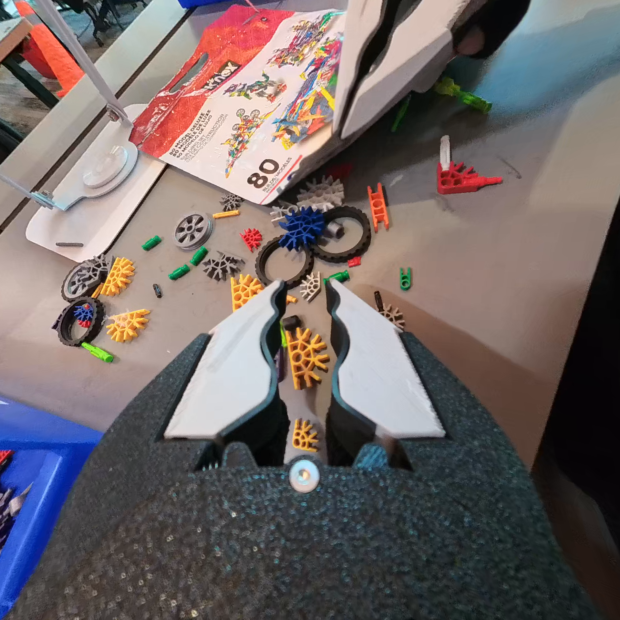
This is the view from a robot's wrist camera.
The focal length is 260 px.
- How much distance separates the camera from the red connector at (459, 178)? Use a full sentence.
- In this image, the depth of the red connector at (459, 178) is roughly 0.17 metres.
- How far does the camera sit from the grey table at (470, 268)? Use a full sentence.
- The z-distance from the camera to the grey table at (470, 268) is 0.16 metres.
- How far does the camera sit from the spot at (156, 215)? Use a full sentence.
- The spot at (156, 215) appears at a camera distance of 0.26 metres.
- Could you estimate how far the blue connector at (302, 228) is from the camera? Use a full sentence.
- From the viewpoint of this photo, the blue connector at (302, 228) is 0.19 metres away.
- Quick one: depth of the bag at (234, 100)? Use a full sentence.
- The camera is separated from the bag at (234, 100) by 0.28 metres.
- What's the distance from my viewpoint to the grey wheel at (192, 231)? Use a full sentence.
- Looking through the camera, the grey wheel at (192, 231) is about 0.23 metres away.
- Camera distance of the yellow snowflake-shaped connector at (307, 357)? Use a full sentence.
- In camera coordinates, the yellow snowflake-shaped connector at (307, 357) has a depth of 0.16 metres.
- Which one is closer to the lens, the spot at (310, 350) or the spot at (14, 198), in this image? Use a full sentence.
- Of the spot at (310, 350) and the spot at (14, 198), the camera is closer to the spot at (310, 350).
